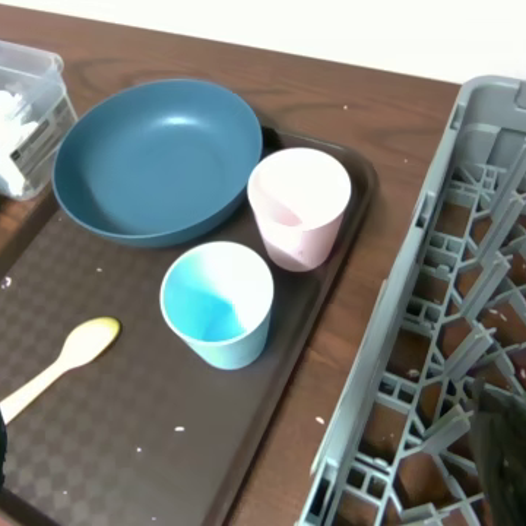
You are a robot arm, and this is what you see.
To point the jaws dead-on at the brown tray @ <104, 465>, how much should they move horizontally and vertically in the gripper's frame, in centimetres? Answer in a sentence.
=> To center the brown tray @ <104, 465> on the tool axis, the gripper moves 9.2 centimetres to the left and 21.0 centimetres down.
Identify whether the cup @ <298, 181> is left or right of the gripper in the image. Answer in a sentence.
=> Measured against the claw, the cup @ <298, 181> lies right.
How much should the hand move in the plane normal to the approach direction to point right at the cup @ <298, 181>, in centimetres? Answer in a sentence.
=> The alignment correction needed for the cup @ <298, 181> in the gripper's frame is 5.5 centimetres to the right and 2.9 centimetres down.
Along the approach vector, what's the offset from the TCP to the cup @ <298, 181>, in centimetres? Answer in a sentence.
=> The forward offset of the cup @ <298, 181> from the gripper's fingertips along the tool axis is 30.0 centimetres.
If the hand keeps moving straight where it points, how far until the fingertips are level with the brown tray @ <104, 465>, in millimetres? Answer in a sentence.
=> The forward offset of the brown tray @ <104, 465> from the gripper's fingertips along the tool axis is 181 millimetres.
